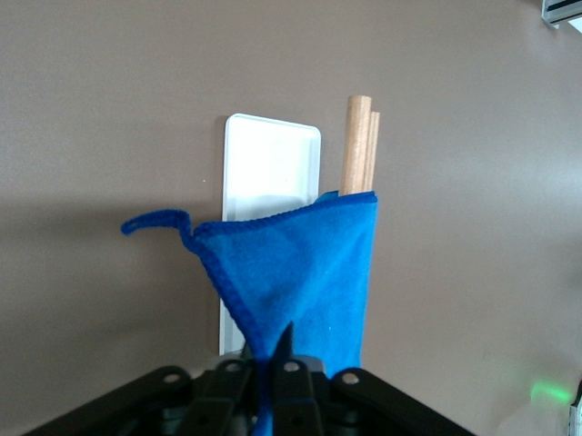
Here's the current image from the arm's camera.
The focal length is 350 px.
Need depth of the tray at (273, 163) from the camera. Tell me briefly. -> The tray at (273, 163) sits 35.1 cm from the camera.
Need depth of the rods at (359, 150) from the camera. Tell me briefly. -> The rods at (359, 150) sits 24.2 cm from the camera.
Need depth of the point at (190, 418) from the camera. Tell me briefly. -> The point at (190, 418) sits 8.7 cm from the camera.
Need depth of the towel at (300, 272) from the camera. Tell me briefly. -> The towel at (300, 272) sits 17.4 cm from the camera.
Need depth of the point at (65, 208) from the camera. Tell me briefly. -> The point at (65, 208) sits 25.6 cm from the camera.
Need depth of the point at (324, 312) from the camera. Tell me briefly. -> The point at (324, 312) sits 20.8 cm from the camera.
